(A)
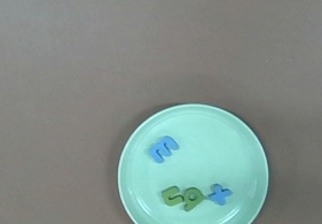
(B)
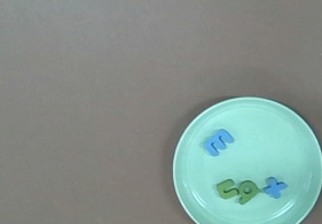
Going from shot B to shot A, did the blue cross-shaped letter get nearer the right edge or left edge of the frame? Left edge
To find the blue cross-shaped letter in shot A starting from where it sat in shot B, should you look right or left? Left
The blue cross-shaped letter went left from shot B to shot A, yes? Yes
